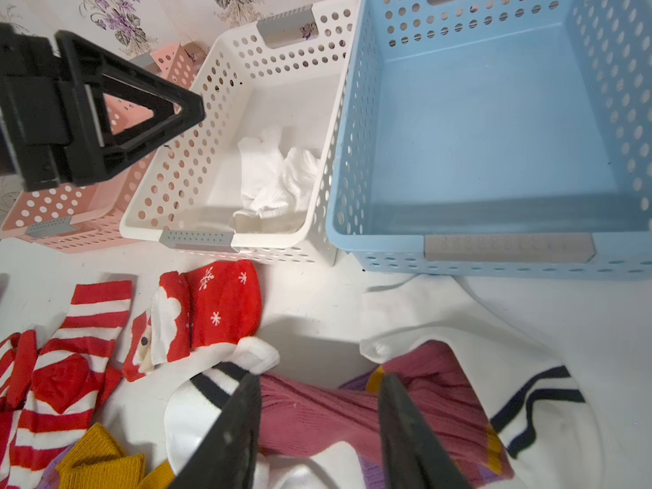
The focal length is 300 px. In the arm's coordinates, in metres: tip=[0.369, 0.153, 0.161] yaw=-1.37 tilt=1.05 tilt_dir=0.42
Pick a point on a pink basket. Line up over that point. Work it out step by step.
Pink basket: at (52, 227)
Where the gripper would land: (390, 406)
Error right in the image ≈ -0.350 m
Error up in the image ≈ 0.163 m
Image right, in the arm's axes = (cos(yaw), sin(yaw)) = (cos(-1.37), sin(-1.37)) = (0.199, -0.980)
Image up, in the arm's axes = (-sin(yaw), cos(yaw)) = (0.980, 0.199)
Move = error right × image right + error up × image up = -0.350 × (0.199, -0.980) + 0.163 × (0.980, 0.199) = (0.090, 0.375) m
Target = tip + move = (0.369, 0.153) + (0.090, 0.375) = (0.459, 0.528) m
Distance to move = √(0.090² + 0.375²) = 0.386 m
Lined up to begin with (within 0.02 m)? 0.386 ≥ 0.02, so no
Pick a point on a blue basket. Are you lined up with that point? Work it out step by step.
Blue basket: at (537, 142)
Where the gripper would land: (390, 406)
Error right in the image ≈ 0.154 m
Error up in the image ≈ 0.192 m
Image right, in the arm's axes = (cos(yaw), sin(yaw)) = (cos(-1.37), sin(-1.37)) = (0.199, -0.980)
Image up, in the arm's axes = (-sin(yaw), cos(yaw)) = (0.980, 0.199)
Move = error right × image right + error up × image up = 0.154 × (0.199, -0.980) + 0.192 × (0.980, 0.199) = (0.219, -0.113) m
Target = tip + move = (0.369, 0.153) + (0.219, -0.113) = (0.588, 0.040) m
Distance to move = √(0.219² + (-0.113)²) = 0.246 m
Lined up (within 0.02 m)? 0.246 ≥ 0.02, so no
